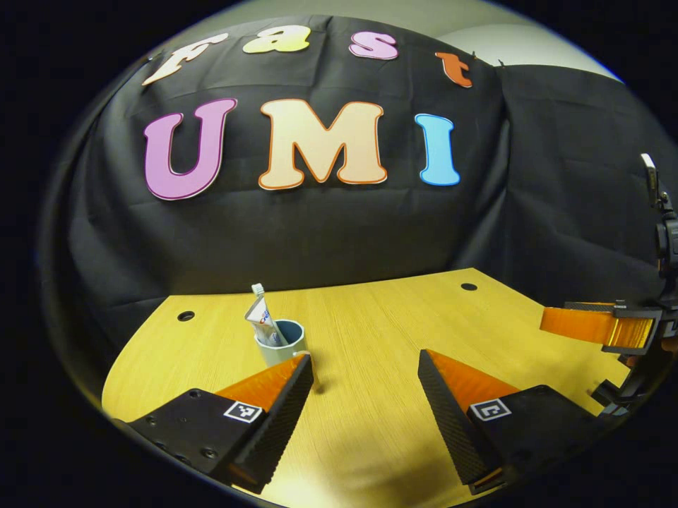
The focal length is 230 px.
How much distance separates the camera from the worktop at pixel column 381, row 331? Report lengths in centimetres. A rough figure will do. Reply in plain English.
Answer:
The depth is 44 centimetres.
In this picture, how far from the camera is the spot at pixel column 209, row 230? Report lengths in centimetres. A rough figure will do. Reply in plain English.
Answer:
I'd estimate 53 centimetres.
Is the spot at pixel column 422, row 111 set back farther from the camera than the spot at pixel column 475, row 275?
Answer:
No.
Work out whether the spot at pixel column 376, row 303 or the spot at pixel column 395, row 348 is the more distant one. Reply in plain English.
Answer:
That's the spot at pixel column 376, row 303.
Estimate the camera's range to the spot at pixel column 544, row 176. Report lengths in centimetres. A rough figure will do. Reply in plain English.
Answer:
It's roughly 56 centimetres from the lens.
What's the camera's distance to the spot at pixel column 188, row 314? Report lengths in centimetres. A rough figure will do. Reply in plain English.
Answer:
Roughly 49 centimetres.
